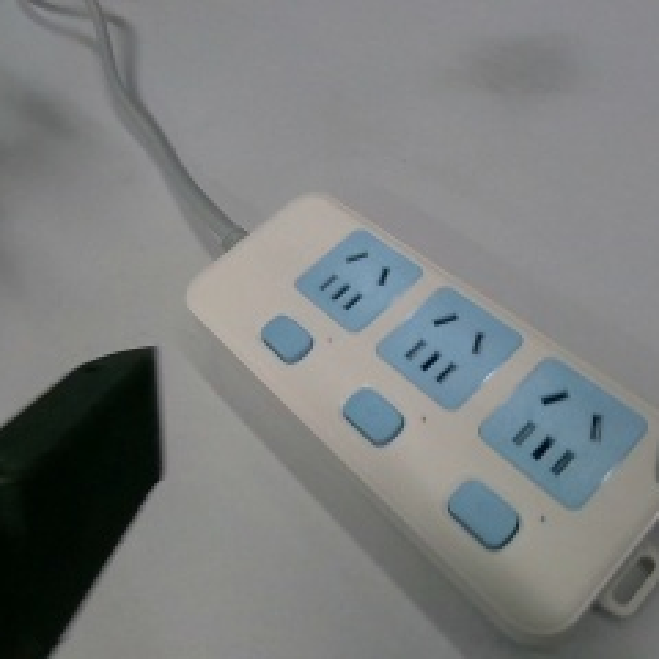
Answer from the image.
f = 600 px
Determine which object is narrower in real life: the white power strip or the small blue button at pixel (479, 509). Format: JSON

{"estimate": "small blue button"}

In this wrist photo, which way must the small blue button be shifted sideways to sit at the horizontal centre? Format: JSON

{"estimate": "left"}

